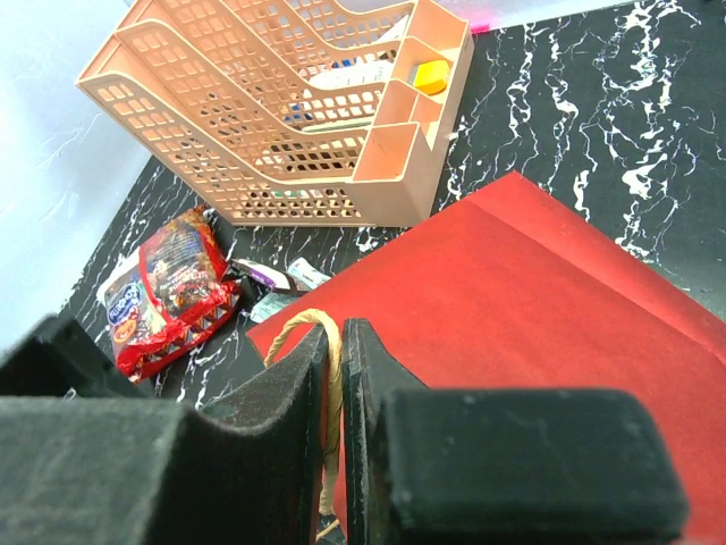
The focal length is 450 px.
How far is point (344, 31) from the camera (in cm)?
69.0
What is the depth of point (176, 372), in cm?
59.0
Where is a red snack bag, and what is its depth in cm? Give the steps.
Pixel: (167, 298)
Endpoints: (110, 333), (222, 256)
Span in the image = √((222 − 110)² + (333 − 256)²) = 136 px
True span ≈ 18.0 cm
Distance = focal length × true span / span in the image = 450 × 18.0 / 136 = 59.6 cm
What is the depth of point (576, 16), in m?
0.60
